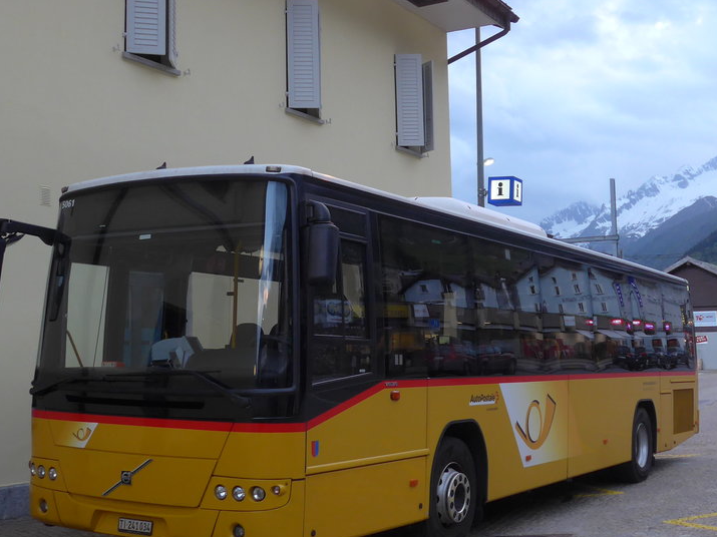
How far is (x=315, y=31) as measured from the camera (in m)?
14.9

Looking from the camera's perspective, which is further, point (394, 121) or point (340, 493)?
point (394, 121)

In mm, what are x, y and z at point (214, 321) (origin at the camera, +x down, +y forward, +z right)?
(340, 6492, -934)

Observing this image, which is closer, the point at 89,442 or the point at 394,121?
the point at 89,442

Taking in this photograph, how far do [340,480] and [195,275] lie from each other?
1668mm

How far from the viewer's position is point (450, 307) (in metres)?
8.34

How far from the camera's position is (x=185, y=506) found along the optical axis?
21.0 feet

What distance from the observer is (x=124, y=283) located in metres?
6.94

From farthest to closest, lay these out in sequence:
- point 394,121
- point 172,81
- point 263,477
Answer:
point 394,121
point 172,81
point 263,477

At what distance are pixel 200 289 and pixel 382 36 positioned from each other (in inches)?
460

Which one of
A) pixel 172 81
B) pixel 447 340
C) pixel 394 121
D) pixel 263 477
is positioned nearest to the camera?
pixel 263 477

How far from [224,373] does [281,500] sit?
2.85ft

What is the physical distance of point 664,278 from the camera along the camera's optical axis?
14586mm

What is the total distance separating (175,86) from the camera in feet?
41.3

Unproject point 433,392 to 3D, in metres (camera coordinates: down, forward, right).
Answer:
(0.97, 7.85, 0.59)

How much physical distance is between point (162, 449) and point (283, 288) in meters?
1.30

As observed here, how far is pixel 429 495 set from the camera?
305 inches

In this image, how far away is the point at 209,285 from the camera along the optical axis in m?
6.55

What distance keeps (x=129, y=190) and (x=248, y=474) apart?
2.24 metres

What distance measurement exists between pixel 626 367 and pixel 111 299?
7.43 m

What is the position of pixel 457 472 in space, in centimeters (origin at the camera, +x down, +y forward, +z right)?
(166, 818, 81)

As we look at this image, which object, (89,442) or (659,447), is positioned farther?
(659,447)

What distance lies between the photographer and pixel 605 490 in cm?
1205
